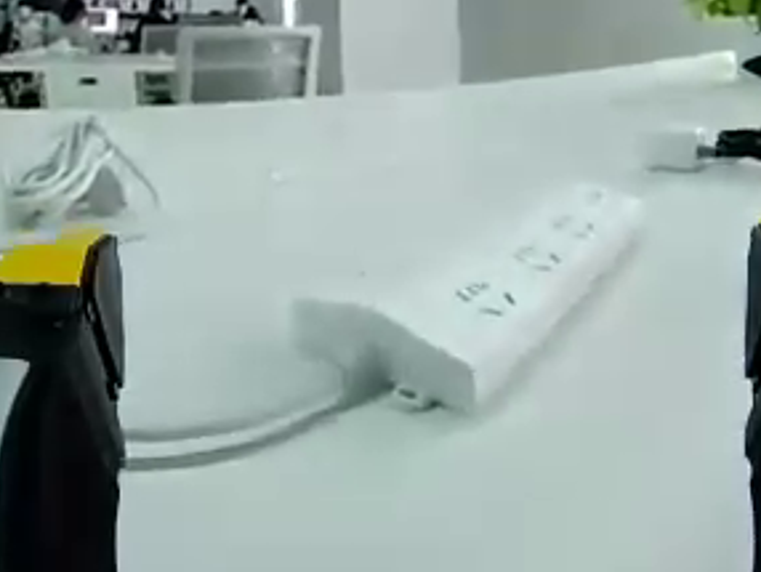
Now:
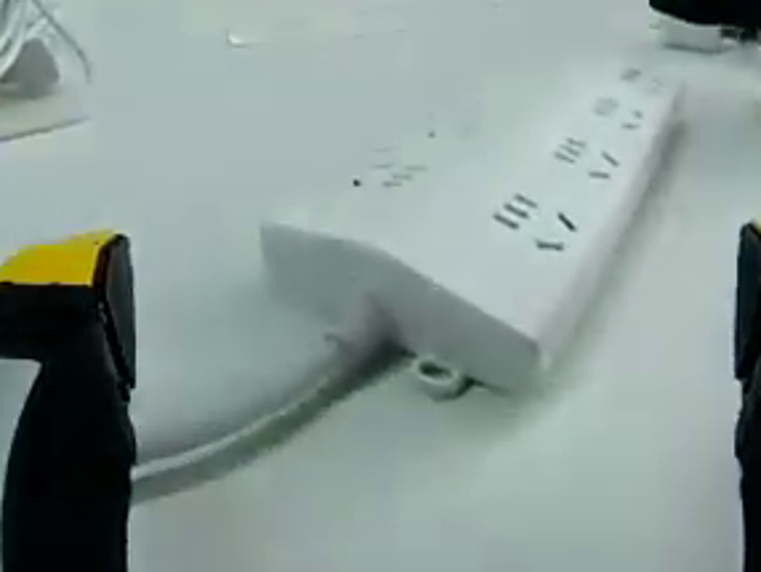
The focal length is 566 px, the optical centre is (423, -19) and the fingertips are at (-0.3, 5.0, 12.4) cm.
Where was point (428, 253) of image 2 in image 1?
[412, 314]
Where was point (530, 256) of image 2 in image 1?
[478, 318]
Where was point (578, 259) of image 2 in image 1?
[516, 323]
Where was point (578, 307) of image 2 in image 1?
[514, 357]
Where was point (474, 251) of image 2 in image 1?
[438, 312]
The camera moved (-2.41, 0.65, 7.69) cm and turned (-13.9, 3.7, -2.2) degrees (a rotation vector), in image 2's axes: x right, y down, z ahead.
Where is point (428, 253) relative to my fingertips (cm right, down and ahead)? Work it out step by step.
Match in image 1: (412, 314)
Lens distortion: too large to triangulate
Depth ≈ 12.9 cm
Right of the camera ≈ 0.1 cm
Down from the camera ≈ 6.7 cm
Offset = (right, down, depth) − fingertips = (0.1, 6.7, 12.9) − (-0.3, 5.0, 12.4) = (0.4, 1.7, 0.5) cm
Between the fingers? maybe
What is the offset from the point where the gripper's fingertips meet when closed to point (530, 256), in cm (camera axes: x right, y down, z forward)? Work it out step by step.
Match in image 1: (478, 318)
Lens distortion: too large to triangulate
Depth ≈ 13.4 cm
Right of the camera ≈ 2.8 cm
Down from the camera ≈ 7.2 cm
Offset = (right, down, depth) − fingertips = (2.8, 7.2, 13.4) − (-0.3, 5.0, 12.4) = (3.1, 2.2, 1.0) cm
Between the fingers? no
